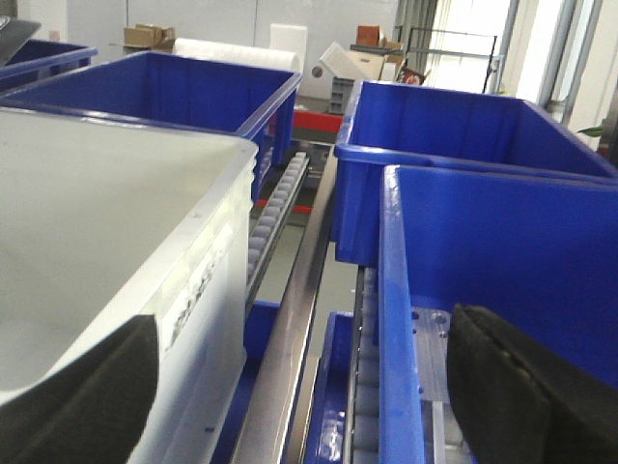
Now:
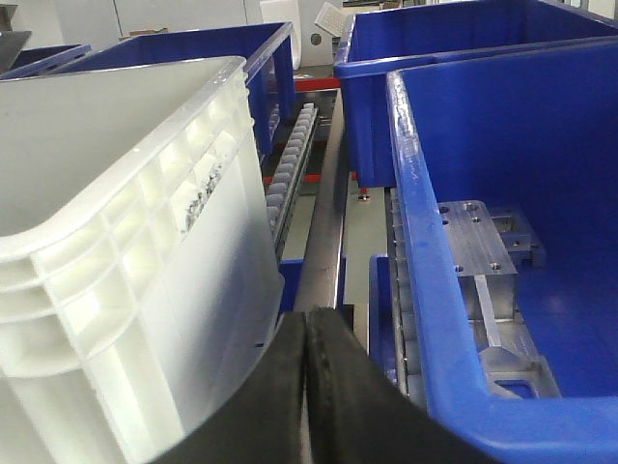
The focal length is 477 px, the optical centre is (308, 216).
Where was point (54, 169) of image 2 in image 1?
[40, 206]
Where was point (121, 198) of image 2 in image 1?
hidden
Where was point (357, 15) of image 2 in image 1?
[364, 85]
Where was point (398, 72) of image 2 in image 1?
[395, 171]
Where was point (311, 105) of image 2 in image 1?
[303, 155]
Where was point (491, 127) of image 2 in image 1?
[471, 237]
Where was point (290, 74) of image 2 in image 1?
[289, 124]
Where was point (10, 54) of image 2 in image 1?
[12, 44]
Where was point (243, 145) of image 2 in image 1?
[239, 232]
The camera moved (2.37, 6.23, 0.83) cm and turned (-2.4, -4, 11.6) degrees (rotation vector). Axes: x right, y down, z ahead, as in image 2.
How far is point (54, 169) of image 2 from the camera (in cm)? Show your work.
Match in image 1: (40, 206)
Lens distortion: small
Corrected for the turn = (40, 206) rotated by (2.4, 4, -11.6) degrees = (83, 236)
Shift in y = 236 - 169 = 67 px
Pixels from centre = 236 - 216 = 20 px
Depth = (focal length × move down - pixels from centre × move ahead) / shift = (477 × 6.23 - 20 × 0.83) / 67 = (2971.71 - 16.6) / 67 = 2955.11 / 67 = 44.1 cm
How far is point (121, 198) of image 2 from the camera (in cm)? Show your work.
Match in image 1: hidden, so can't triangulate
Depth ≈ 19.6 cm
